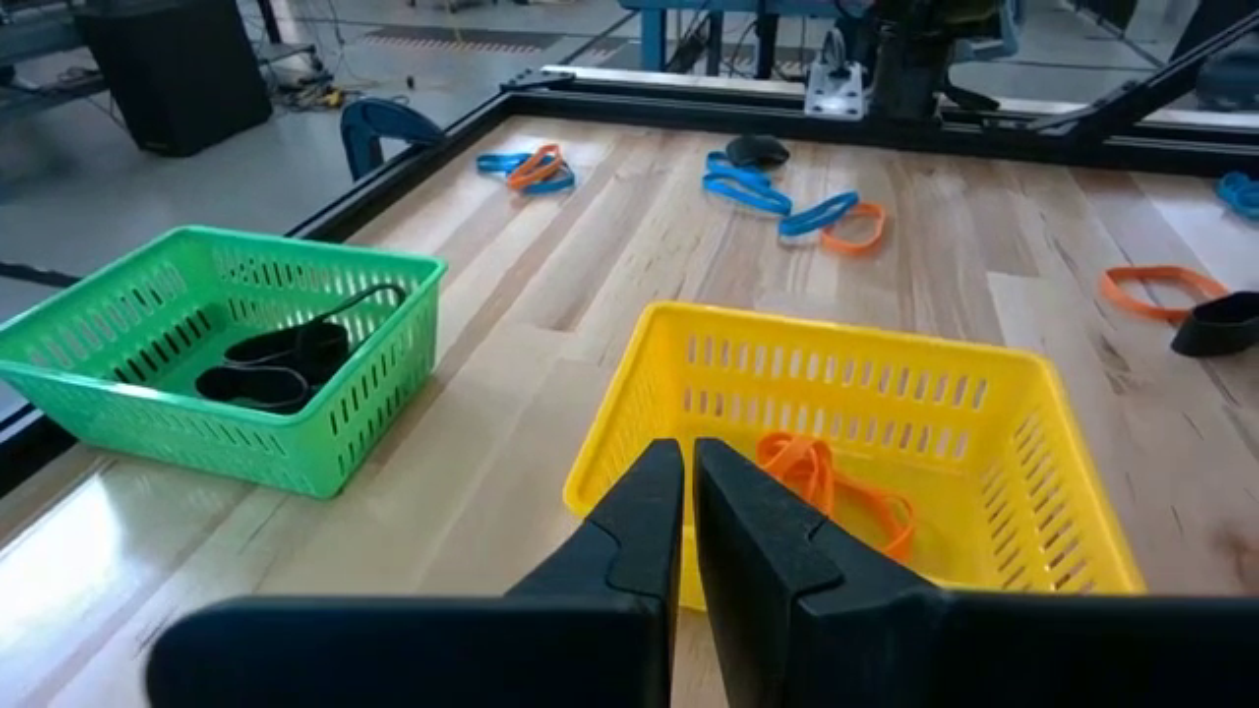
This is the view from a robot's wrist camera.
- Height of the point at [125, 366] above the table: 2 cm.
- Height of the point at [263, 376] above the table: 2 cm.
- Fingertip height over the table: 12 cm.
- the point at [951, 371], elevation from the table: 5 cm.
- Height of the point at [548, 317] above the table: 0 cm.
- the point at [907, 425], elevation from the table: 2 cm.
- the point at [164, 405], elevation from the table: 5 cm.
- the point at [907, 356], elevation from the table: 5 cm.
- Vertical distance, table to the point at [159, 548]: 0 cm.
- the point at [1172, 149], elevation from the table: 2 cm.
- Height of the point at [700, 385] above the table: 2 cm.
